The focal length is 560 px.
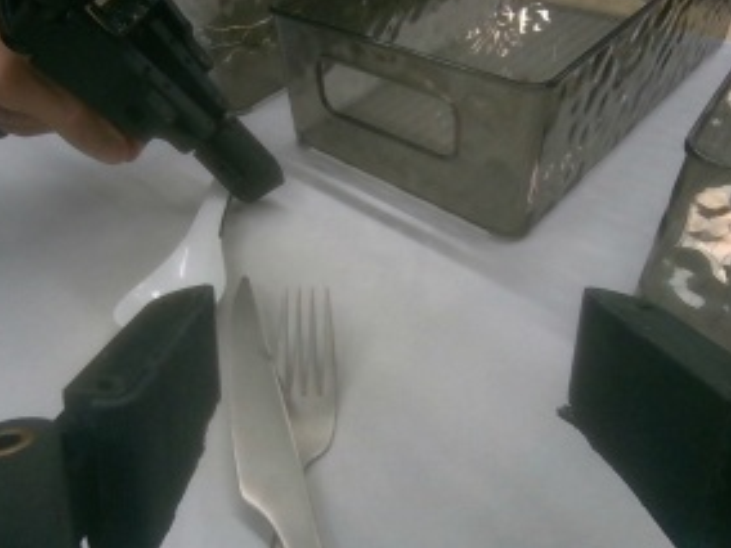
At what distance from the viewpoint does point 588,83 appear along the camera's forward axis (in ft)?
0.755

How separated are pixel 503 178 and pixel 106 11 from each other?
17.0 cm

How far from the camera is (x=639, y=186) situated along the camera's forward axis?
28.0cm

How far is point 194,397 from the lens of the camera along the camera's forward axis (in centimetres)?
8.5

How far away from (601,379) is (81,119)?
218mm

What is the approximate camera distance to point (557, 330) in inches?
8.73

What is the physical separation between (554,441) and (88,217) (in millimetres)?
251

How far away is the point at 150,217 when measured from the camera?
29.0 centimetres

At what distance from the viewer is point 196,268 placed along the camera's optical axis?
0.812ft

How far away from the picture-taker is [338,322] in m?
0.232

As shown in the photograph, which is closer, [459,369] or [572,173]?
[459,369]

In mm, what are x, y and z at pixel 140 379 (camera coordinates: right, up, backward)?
(-28, -13, -69)

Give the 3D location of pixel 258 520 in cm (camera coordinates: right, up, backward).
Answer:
(-3.4, -7.9, -17.6)

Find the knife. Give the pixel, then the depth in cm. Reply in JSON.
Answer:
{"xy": [263, 436], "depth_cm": 18.6}

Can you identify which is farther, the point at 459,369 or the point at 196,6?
the point at 196,6

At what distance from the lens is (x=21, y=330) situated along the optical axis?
239mm

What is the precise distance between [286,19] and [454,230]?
5.10 inches

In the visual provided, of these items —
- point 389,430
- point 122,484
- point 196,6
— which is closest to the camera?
point 122,484
